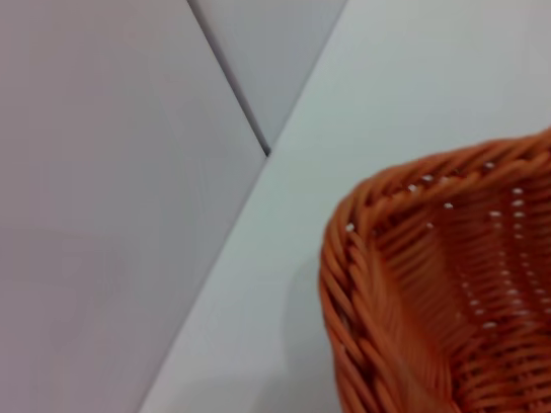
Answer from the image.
the orange basket at (471,302) camera distance: 235 mm
the spot at (121,228) depth: 236 mm
the spot at (87,355) or the spot at (481,23) in front: the spot at (87,355)
far object the spot at (528,313) vs the spot at (366,0): the spot at (366,0)
distance the spot at (366,0) to the orange basket at (471,302): 201 mm
less depth (the spot at (60,175) vs the spot at (145,232)): the spot at (60,175)
Euclidean the spot at (145,232)–the spot at (60,175): 54 mm
